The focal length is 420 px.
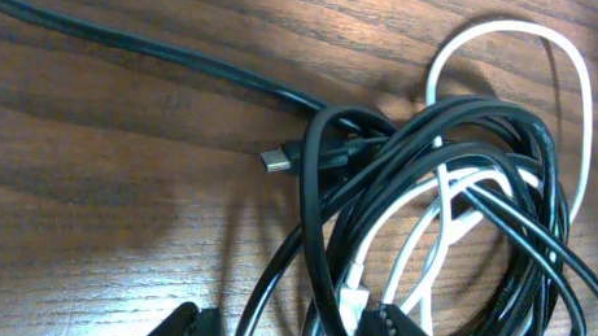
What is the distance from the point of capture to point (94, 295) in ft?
0.35

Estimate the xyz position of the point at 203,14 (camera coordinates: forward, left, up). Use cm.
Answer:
(11.4, 2.6, 4.1)

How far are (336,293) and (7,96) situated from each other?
9.8 cm

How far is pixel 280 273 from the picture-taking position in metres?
0.12

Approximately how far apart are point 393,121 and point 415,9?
38mm

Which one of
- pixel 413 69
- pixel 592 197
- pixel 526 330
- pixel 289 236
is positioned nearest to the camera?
pixel 289 236

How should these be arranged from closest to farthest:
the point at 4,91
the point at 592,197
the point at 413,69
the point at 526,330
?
the point at 4,91 → the point at 413,69 → the point at 526,330 → the point at 592,197

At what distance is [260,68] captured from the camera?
12.2 centimetres

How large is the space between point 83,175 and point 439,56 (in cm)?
11.9

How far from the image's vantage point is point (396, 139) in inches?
5.16

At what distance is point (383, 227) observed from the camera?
14.5cm

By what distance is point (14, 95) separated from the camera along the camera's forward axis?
9.7cm

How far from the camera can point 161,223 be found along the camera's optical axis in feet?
0.38

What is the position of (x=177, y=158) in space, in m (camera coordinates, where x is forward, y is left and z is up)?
(0.114, 0.033, 0.002)

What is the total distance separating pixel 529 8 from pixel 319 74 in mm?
97

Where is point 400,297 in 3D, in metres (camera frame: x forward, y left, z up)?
(0.151, -0.036, -0.047)

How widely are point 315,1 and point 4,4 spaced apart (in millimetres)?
81

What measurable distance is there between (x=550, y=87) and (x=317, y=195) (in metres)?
0.12

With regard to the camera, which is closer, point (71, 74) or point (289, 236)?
point (71, 74)

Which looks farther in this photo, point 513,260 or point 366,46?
point 513,260

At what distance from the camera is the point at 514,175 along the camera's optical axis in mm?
147

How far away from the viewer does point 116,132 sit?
107mm

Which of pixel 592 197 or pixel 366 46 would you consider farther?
pixel 592 197
